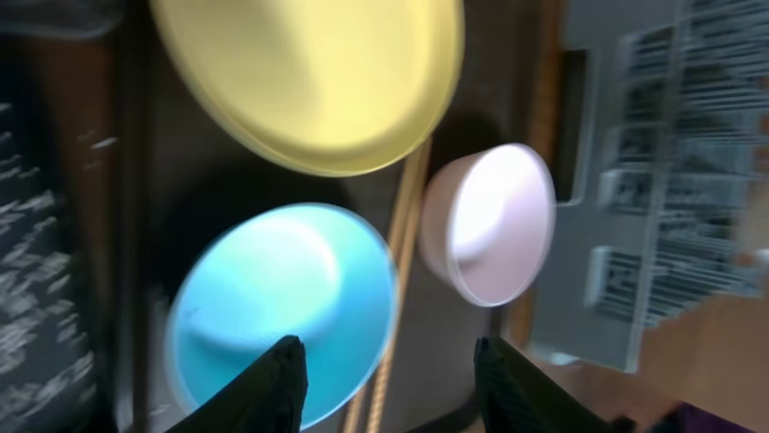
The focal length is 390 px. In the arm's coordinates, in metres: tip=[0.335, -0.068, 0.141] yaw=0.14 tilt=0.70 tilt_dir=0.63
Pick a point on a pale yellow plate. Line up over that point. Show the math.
Pale yellow plate: at (321, 76)
Where the gripper would land: (224, 245)
Gap right in the image ≈ 0.060 m
Gap up in the image ≈ 0.097 m
Image right, in the arm's axes = (cos(yaw), sin(yaw)) = (cos(0.14), sin(0.14)) = (0.990, 0.140)
Image up, in the arm's axes = (-sin(yaw), cos(yaw)) = (-0.140, 0.990)
Move = gap right × image right + gap up × image up = 0.060 × (0.990, 0.140) + 0.097 × (-0.140, 0.990) = (0.046, 0.104) m
New position = tip + move = (0.335, -0.068) + (0.046, 0.104) = (0.381, 0.036) m
Distance to move = √(0.046² + 0.104²) = 0.114 m
Lined up before moving (within 0.02 m)? 0.114 ≥ 0.02, so no
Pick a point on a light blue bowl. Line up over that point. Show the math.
Light blue bowl: at (292, 276)
Where the gripper would land: (224, 245)
Gap right in the image ≈ 0.039 m
Gap up in the image ≈ -0.024 m
Image right, in the arm's axes = (cos(yaw), sin(yaw)) = (cos(0.14), sin(0.14)) = (0.990, 0.140)
Image up, in the arm's axes = (-sin(yaw), cos(yaw)) = (-0.140, 0.990)
Move = gap right × image right + gap up × image up = 0.039 × (0.990, 0.140) + (-0.024) × (-0.140, 0.990) = (0.042, -0.018) m
New position = tip + move = (0.335, -0.068) + (0.042, -0.018) = (0.377, -0.086) m
Distance to move = √(0.042² + (-0.018)²) = 0.046 m
Lined up before moving (within 0.02 m)? 0.046 ≥ 0.02, so no
